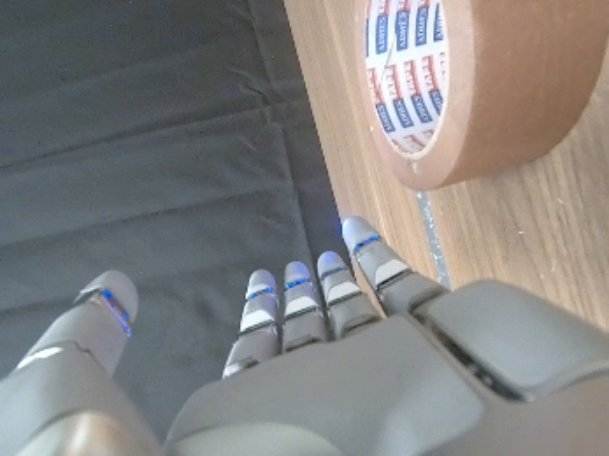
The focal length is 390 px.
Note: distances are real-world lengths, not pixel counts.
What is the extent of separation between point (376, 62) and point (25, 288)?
54.7 centimetres

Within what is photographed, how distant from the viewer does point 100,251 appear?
0.54 m

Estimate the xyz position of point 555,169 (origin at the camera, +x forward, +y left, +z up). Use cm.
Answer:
(17.1, -10.4, 2.2)

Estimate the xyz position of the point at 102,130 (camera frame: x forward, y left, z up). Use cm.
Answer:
(55.4, 28.8, 12.6)

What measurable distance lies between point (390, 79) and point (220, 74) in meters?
0.42

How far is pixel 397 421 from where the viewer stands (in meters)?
0.06

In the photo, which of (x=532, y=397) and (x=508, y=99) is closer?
(x=532, y=397)

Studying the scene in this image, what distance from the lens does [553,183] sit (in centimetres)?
17.3

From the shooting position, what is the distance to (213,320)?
0.55 meters

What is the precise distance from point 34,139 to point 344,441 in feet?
2.09

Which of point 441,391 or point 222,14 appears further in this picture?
point 222,14

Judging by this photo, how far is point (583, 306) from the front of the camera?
171mm

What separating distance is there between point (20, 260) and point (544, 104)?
0.62 m

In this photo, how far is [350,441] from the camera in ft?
0.19

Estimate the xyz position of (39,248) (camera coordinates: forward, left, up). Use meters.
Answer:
(0.530, 0.369, -0.027)

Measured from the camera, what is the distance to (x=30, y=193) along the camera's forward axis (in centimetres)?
53.6

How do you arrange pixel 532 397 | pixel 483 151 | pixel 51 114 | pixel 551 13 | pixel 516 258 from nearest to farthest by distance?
1. pixel 532 397
2. pixel 551 13
3. pixel 483 151
4. pixel 516 258
5. pixel 51 114

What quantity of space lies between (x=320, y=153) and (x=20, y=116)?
426mm

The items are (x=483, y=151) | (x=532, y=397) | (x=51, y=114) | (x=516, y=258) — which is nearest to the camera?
(x=532, y=397)

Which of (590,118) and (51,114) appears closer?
(590,118)

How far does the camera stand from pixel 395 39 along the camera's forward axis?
209mm

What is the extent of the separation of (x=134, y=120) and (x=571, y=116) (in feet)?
1.78

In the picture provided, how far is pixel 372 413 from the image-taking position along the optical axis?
61mm
